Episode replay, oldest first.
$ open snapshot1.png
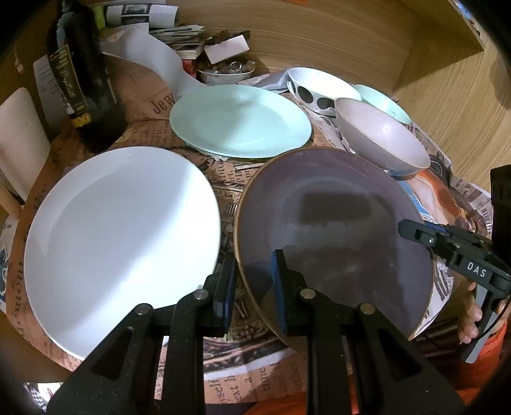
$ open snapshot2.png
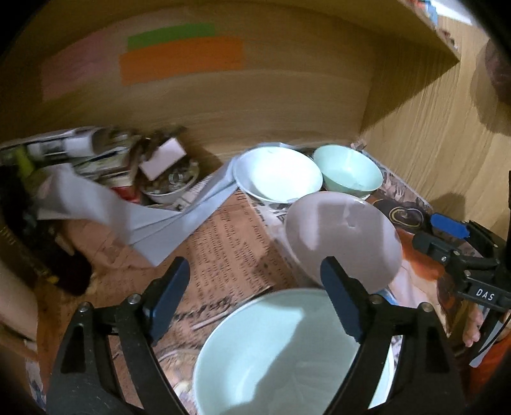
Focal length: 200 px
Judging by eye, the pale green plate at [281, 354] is 15.7 centimeters from the camera.
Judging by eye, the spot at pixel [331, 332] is 17.0 centimeters from the camera.
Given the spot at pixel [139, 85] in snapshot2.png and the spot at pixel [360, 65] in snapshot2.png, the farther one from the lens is the spot at pixel [360, 65] in snapshot2.png.
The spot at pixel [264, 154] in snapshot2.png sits 35.4 centimeters from the camera.
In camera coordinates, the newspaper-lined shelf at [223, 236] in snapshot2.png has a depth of 27.1 centimeters.
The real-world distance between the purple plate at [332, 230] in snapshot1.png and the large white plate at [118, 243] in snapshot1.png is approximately 17.8 centimeters.
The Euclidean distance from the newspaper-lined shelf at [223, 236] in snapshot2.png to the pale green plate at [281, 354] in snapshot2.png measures 17.3 centimeters.
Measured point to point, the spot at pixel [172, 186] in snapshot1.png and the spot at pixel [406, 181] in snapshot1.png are 29.8 centimeters apart.
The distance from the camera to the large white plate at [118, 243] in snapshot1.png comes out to 12.7 centimeters.
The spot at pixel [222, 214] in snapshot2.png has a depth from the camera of 29.6 centimeters.
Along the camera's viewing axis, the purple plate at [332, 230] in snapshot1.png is 15.9 centimeters out.
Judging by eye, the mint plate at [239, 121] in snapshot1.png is 24.2 centimeters from the camera.
